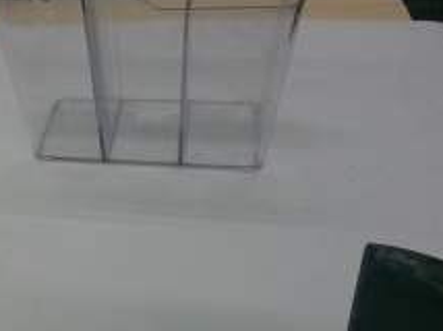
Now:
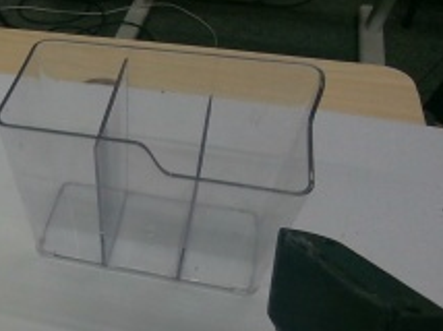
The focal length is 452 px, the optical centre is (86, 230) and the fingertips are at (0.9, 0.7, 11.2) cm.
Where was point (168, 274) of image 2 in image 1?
[170, 160]
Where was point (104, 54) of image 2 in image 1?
out of view
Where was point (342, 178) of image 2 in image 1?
[335, 71]
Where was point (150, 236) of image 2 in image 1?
[148, 133]
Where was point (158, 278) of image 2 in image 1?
[160, 166]
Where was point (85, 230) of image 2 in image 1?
[84, 134]
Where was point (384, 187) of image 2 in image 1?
[379, 72]
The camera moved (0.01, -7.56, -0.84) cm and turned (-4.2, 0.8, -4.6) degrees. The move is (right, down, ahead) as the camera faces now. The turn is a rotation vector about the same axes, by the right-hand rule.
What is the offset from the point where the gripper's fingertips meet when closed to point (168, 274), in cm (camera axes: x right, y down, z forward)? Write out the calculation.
In image 1: (170, 160)
Lens distortion: small
With the camera's turn undone = (170, 160) rotated by (4.2, -0.8, 4.6) degrees = (171, 133)
Parallax in y = 133 - 274 = -141 px
Pixels from centre = 133 - 230 = -97 px
Depth = (focal length * move down - pixels from centre * move ahead) / parallax = (452 * (-7.56) - (-97) * (-0.84)) / (-141) = (-3417.12 - 81.48) / (-141) = -3498.6 / (-141) = 24.8 cm
Right of the camera = (x - centre x) * depth / focal length = (168 - 86) * 24.8 / 452 = 4.5 cm
Down from the camera = (y - centre y) * depth / focal length = (274 - 230) * 24.8 / 452 = 2.4 cm
From the fingertips = (right, down, depth) - fingertips = (4.5, 2.4, 24.8) - (0.9, 0.7, 11.2) = (3.6, 1.7, 13.6) cm
Between the fingers? no
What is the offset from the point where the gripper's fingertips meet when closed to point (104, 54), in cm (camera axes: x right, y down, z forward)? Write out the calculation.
In image 1: out of view, so can't triangulate
Estimated depth ~ 20.7 cm
Right of the camera = (x - centre x) * depth / focal length = (104 - 86) * 20.7 / 452 = 0.8 cm
Down from the camera = (y - centre y) * depth / focal length = (54 - 230) * 20.7 / 452 = -8.1 cm
From the fingertips = (right, down, depth) - fingertips = (0.8, -8.1, 20.7) - (0.9, 0.7, 11.2) = (-0.1, -8.8, 9.5) cm
Between the fingers? no
